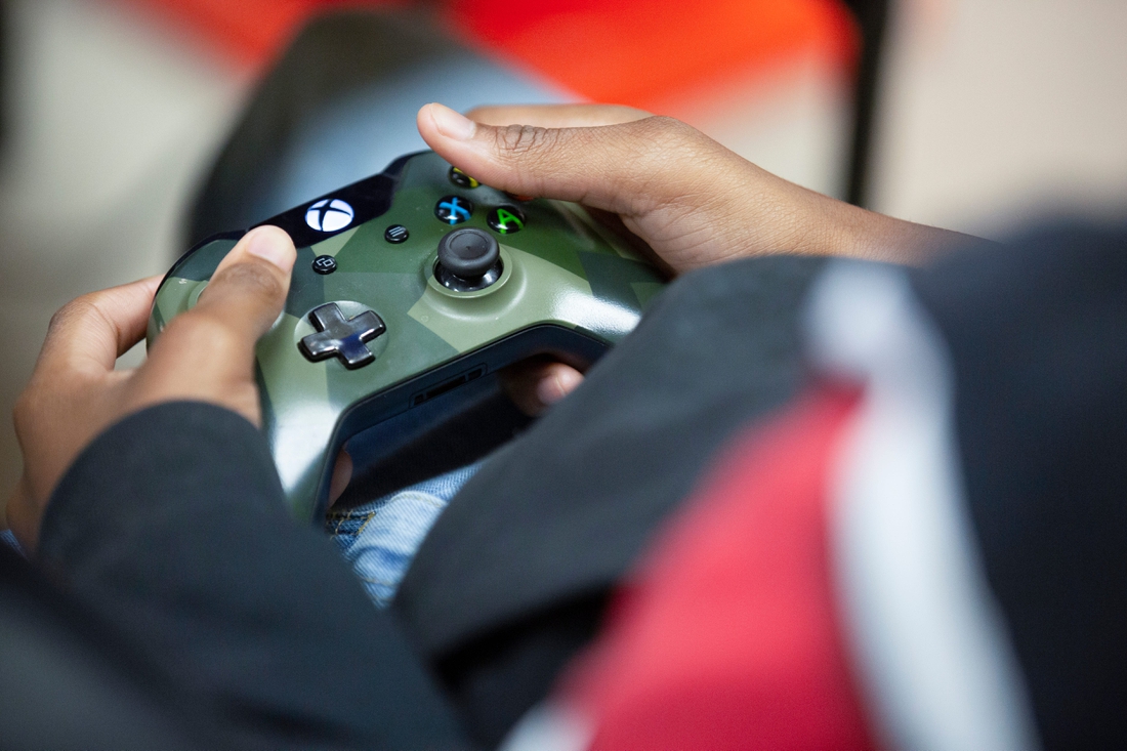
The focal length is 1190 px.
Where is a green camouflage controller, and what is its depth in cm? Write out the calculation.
Position in the image: (418, 305)
Edges: (148, 337), (621, 243)
Size in pixels = √((621 - 148)² + (337 - 243)²) = 482 px
Physical size ≈ 13.6 cm
Depth = focal length · physical size / size in pixels = 1190 · 13.6 / 482 = 33.6 cm
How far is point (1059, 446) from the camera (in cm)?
19.9
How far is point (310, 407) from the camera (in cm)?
30.5
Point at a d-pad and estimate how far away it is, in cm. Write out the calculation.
Position in the image: (341, 336)
Edges: (302, 338), (386, 329)
Size in pixels = √((386 - 302)² + (338 - 329)²) = 84 px
Physical size ≈ 2.3 cm
Depth = focal length · physical size / size in pixels = 1190 · 2.3 / 84 = 32.6 cm
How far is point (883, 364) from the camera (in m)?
0.212
